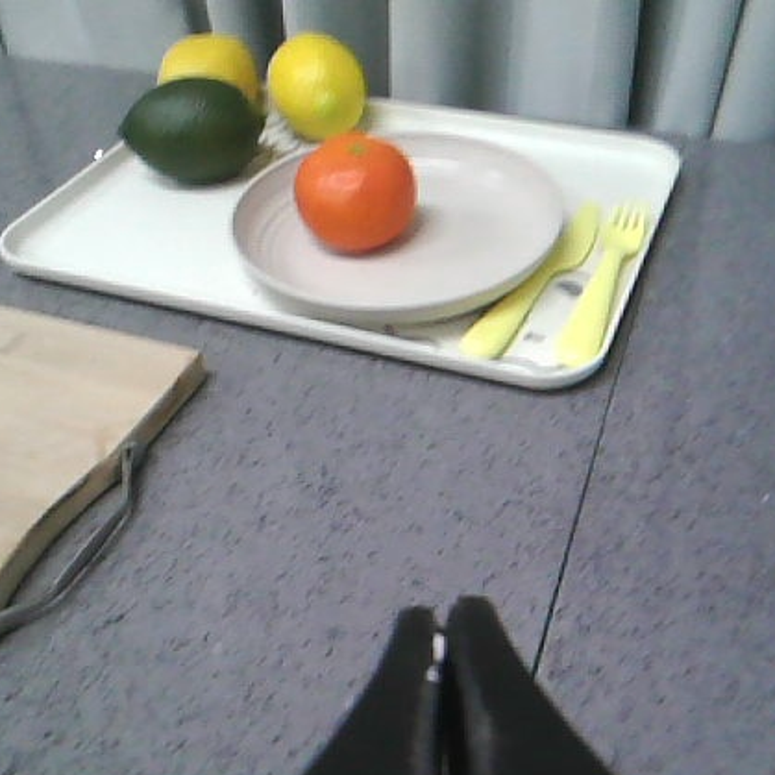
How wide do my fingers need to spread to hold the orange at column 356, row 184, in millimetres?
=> Best guess: 69 mm.
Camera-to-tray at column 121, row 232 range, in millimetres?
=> Around 580 mm.
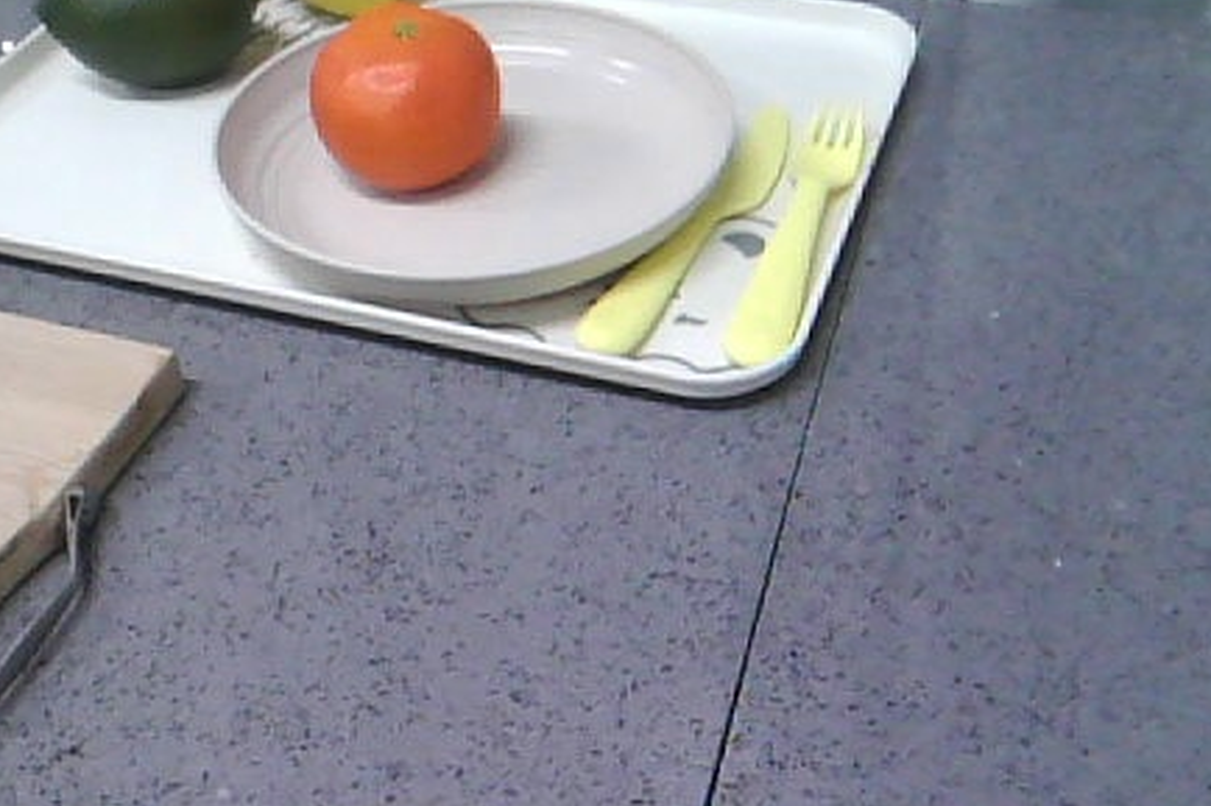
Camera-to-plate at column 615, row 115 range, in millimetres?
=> Around 574 mm.
